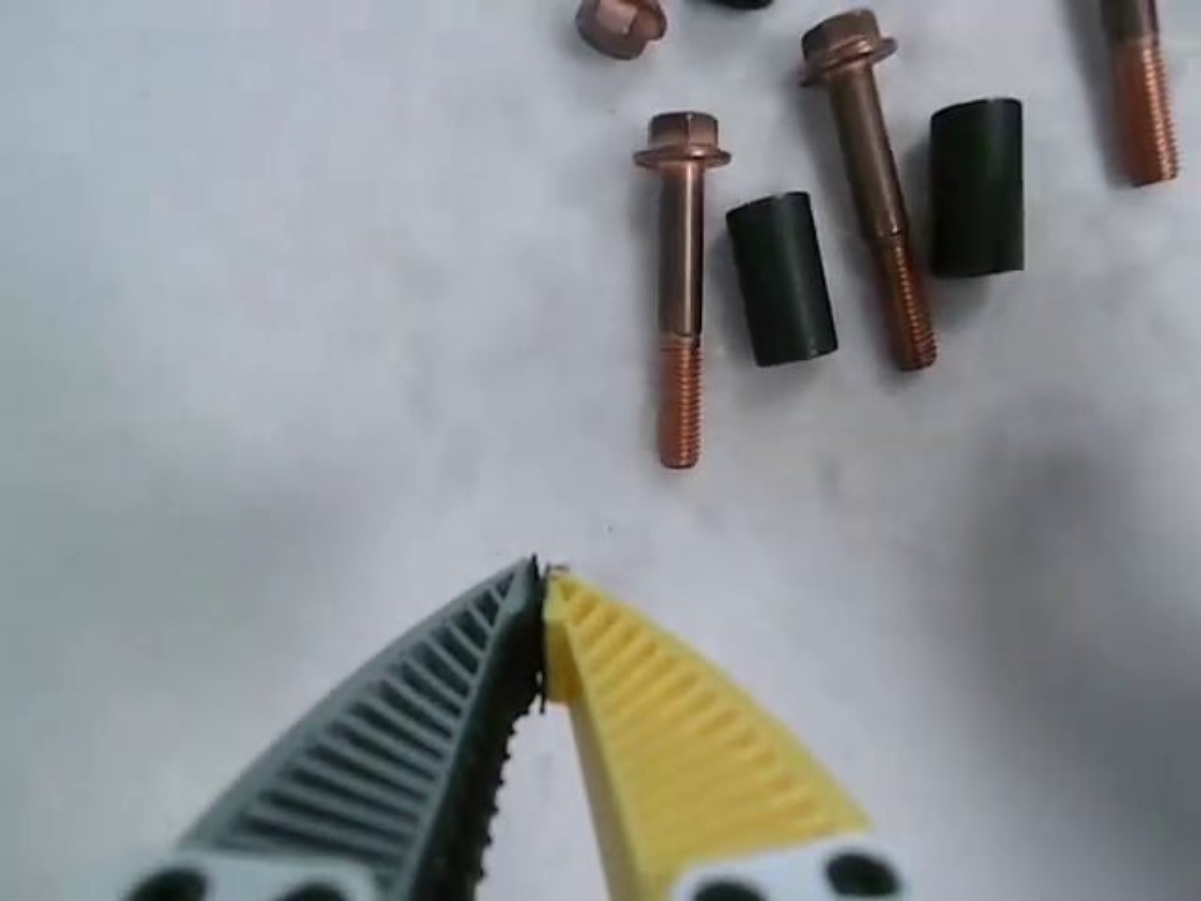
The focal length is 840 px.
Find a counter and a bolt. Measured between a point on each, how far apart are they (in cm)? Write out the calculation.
Counter: at (246, 282), depth ≈ 20.2 cm
Bolt: at (680, 282), depth ≈ 18.5 cm
Offset across the image ≈ 10.1 cm
Depth offset = 20.2 - 18.5 = 1.7 cm
Total distance = √(offset across the image² + depth offset²) = √(10.1² + 1.7²) = 10.2 cm
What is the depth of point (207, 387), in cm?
20.5
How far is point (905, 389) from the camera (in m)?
0.19
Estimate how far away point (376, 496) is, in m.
0.20
